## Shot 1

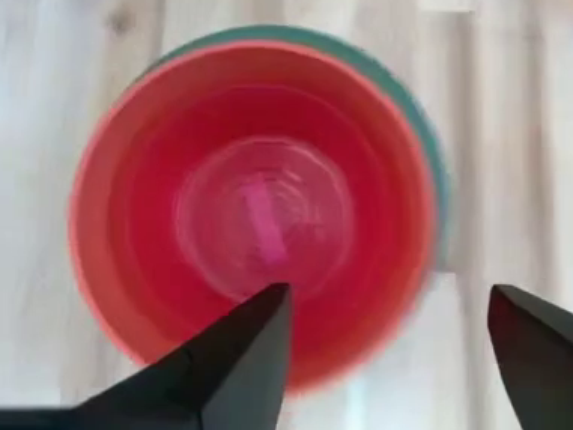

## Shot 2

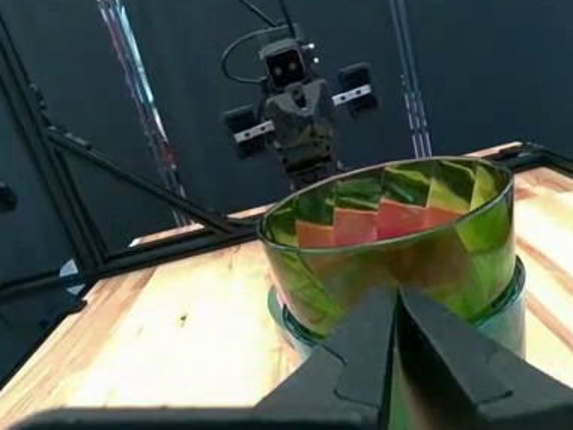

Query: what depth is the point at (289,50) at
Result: about 57.4cm
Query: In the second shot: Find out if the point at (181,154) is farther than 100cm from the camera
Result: yes
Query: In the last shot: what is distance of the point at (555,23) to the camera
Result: about 132.0cm
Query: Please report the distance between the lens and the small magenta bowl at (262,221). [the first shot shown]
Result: about 26.3cm
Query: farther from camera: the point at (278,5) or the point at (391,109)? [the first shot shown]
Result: the point at (278,5)
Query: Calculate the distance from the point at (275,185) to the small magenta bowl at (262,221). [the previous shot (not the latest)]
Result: about 2.1cm
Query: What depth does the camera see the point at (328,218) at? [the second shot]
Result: about 19.5cm
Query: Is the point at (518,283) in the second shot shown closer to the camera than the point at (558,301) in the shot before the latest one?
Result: yes
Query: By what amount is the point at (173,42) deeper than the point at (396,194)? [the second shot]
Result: about 116.1cm
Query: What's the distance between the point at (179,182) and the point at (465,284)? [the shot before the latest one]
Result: about 17.8cm
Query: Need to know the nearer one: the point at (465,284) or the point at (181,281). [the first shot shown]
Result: the point at (181,281)
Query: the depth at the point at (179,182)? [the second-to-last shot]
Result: about 25.4cm
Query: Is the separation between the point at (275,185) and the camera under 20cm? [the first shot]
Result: no
